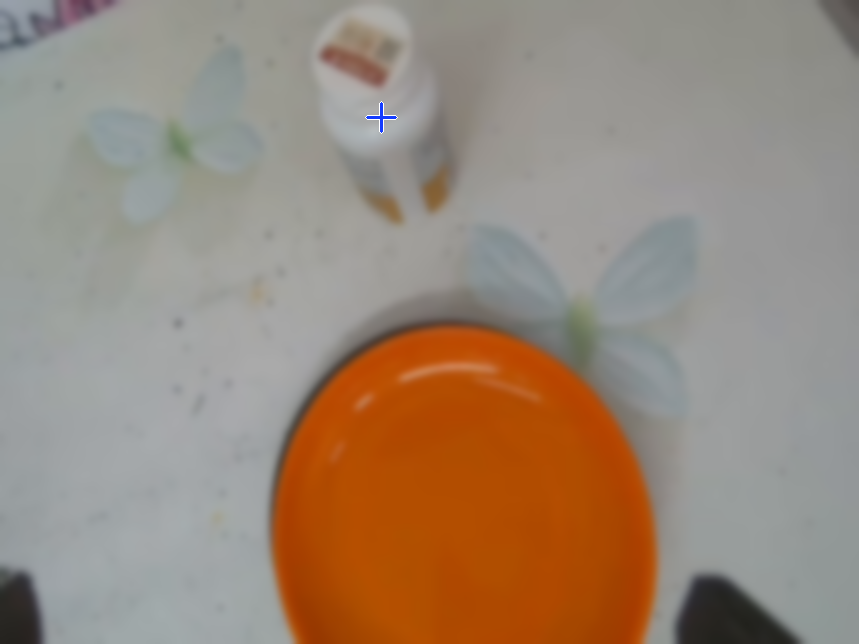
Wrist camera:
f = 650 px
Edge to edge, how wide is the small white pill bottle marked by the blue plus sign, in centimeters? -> 4.7 cm
